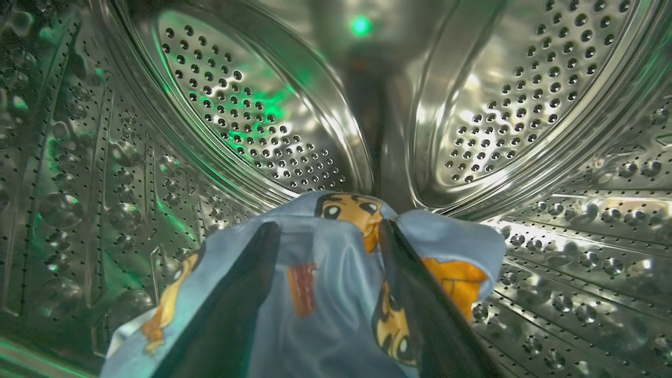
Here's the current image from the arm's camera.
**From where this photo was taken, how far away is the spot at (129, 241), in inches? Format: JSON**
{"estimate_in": 8.7}

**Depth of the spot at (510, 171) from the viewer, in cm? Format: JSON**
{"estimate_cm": 29.0}

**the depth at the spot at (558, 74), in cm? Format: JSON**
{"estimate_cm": 23.5}

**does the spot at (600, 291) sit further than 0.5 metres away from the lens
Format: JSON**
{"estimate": false}

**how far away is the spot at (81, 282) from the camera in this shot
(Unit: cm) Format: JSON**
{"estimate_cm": 17.9}

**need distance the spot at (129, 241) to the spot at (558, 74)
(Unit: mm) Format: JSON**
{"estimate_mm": 421}

